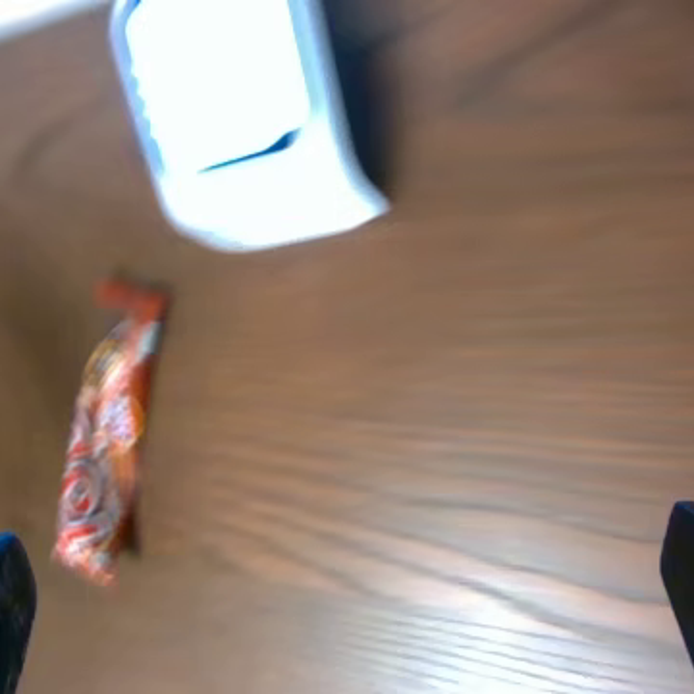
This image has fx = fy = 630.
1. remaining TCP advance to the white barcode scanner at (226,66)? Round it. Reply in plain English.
For the fingertips to be even with the white barcode scanner, the arm must advance 0.21 meters.
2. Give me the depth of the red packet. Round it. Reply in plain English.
Seen from the camera, the red packet lies at a depth of 0.36 meters.
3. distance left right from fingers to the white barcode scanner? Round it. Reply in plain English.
Seen from the wrist camera, the white barcode scanner is offset from the fingertips by 0.04 meters to the left.
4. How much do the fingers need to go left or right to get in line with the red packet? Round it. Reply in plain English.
The lateral shift required before the jaws line up with the red packet is 0.13 meters to the left.
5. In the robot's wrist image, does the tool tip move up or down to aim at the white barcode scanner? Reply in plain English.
In the wrist camera image, pointing straight at the white barcode scanner requires the gripper to move up.
